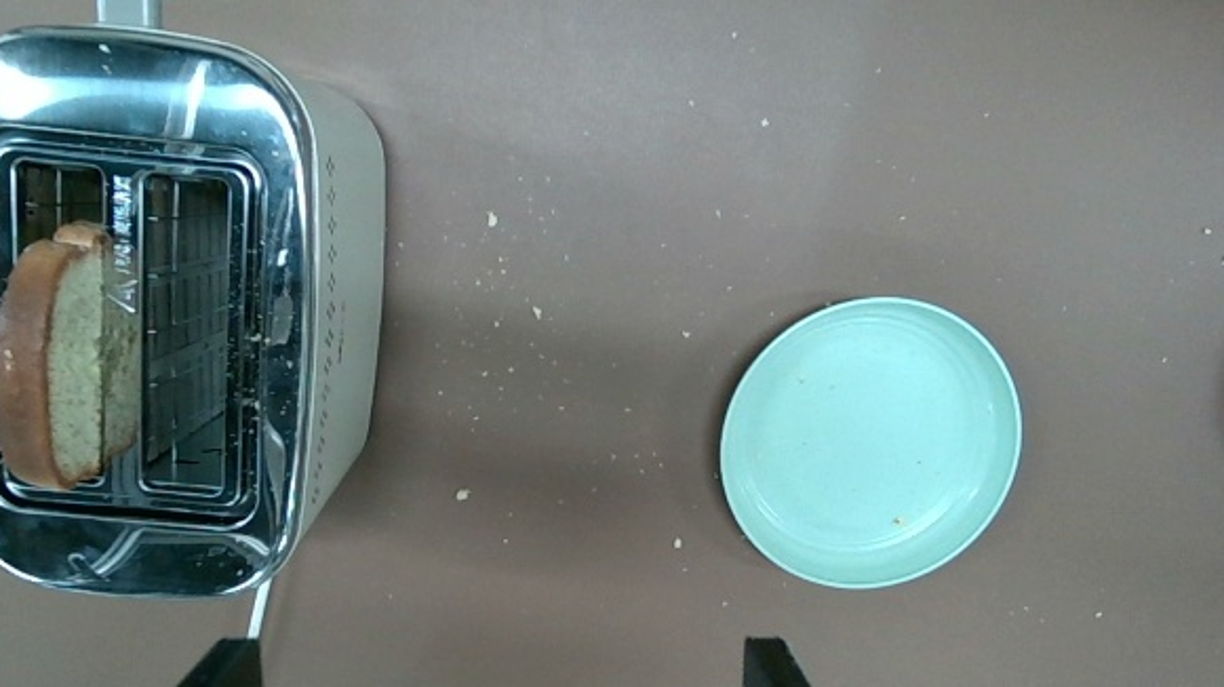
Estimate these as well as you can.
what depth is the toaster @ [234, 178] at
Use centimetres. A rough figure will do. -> ~33 cm
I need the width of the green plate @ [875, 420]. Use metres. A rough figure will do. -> ~0.20 m
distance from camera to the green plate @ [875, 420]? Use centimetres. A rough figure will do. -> ~54 cm
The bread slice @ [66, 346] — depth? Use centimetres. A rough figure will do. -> ~31 cm
